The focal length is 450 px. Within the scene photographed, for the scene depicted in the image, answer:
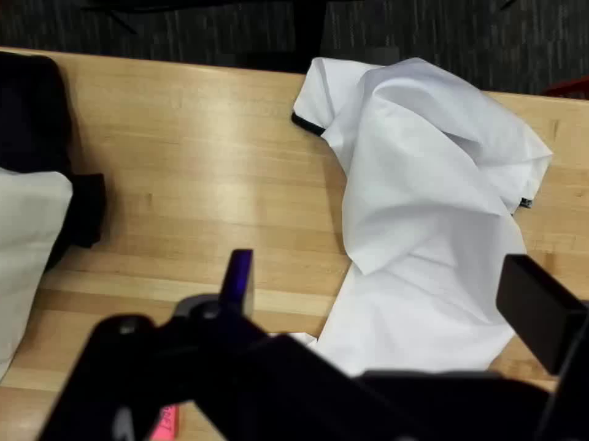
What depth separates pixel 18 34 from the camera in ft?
5.435

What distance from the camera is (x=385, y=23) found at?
1.597 metres

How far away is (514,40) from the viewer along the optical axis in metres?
1.586

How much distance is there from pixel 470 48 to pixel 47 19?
1.533 metres

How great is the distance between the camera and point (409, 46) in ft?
5.258

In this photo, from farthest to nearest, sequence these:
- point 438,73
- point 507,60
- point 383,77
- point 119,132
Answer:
point 507,60 → point 119,132 → point 438,73 → point 383,77

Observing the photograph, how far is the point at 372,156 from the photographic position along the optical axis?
45.5 cm

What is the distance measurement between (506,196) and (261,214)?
29.2 cm

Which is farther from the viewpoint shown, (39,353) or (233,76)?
(39,353)

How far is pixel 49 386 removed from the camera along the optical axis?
57.6 cm

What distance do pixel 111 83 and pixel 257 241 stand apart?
257 mm

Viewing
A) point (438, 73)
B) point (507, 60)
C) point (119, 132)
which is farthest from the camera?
point (507, 60)

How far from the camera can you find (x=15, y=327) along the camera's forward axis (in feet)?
1.708

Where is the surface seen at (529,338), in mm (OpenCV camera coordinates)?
(73, 37, 140)

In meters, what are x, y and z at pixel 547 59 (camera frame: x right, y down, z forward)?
(0.896, -0.573, 1.589)

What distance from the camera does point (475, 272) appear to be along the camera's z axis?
1.690ft

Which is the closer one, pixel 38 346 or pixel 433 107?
pixel 433 107

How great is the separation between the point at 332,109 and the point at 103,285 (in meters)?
0.351

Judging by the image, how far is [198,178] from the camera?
543 mm

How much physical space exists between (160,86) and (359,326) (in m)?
0.373

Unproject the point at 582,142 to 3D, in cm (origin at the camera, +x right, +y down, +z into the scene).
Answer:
(33.8, -9.2, 52.7)

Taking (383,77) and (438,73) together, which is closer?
(383,77)

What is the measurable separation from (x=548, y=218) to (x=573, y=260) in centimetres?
6.0
